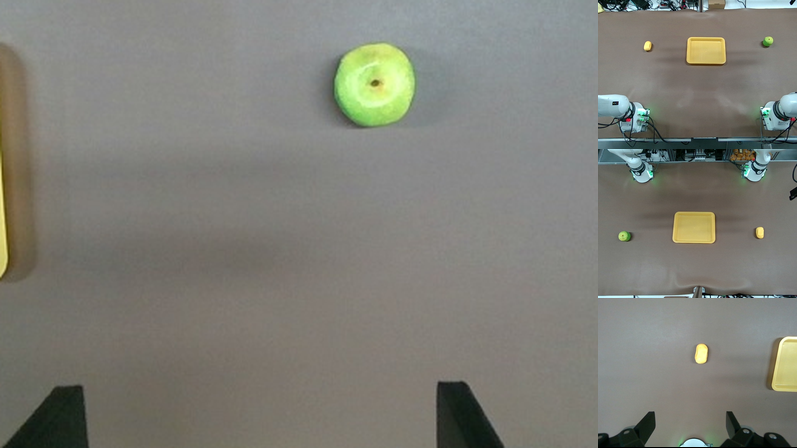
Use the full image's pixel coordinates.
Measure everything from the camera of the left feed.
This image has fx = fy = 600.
Centering the tool tip on the apple at pixel [375, 85] calls for a sideways translation of eight centimetres right.
To face the apple at pixel [375, 85] head-on, the arm should shift in its camera frame up.
Only counting the approach direction, the apple at pixel [375, 85] is forward of the fingertip plane by thirty-nine centimetres.
